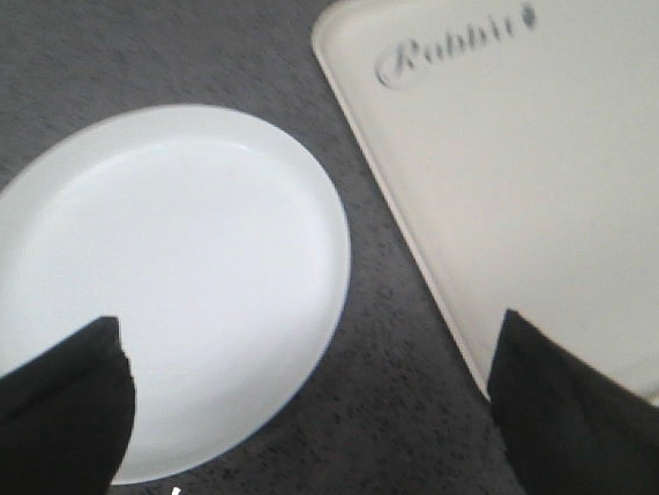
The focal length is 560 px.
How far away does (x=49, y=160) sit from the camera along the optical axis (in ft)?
0.972

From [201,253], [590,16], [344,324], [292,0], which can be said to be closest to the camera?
[344,324]

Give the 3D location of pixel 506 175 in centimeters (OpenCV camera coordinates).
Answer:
(8.7, -3.5, 28.0)

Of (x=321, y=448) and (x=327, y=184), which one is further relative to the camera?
(x=327, y=184)

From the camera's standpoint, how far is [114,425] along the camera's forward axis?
94mm

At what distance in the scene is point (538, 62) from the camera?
1.008 ft

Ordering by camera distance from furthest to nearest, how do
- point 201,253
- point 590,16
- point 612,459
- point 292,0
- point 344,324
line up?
point 292,0, point 590,16, point 201,253, point 344,324, point 612,459

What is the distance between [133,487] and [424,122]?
0.219 metres

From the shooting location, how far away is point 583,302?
250 millimetres

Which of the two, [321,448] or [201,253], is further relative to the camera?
[201,253]

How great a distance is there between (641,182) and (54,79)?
13.01 inches

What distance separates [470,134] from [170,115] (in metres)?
0.159

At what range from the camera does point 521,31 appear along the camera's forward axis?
31.4 cm

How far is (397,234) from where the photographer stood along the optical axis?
0.276 m

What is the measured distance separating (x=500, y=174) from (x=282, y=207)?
0.358 ft

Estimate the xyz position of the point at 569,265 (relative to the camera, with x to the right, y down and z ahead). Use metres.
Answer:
(0.107, 0.008, 0.257)

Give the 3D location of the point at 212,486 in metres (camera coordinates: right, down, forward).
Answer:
(-0.048, 0.098, 0.235)

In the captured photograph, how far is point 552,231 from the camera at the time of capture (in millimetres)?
265

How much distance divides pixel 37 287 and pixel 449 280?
0.665 ft

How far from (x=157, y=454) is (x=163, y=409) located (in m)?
0.020

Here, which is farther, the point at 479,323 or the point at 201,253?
the point at 201,253

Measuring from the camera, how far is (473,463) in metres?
0.230

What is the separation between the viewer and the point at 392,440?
0.775ft
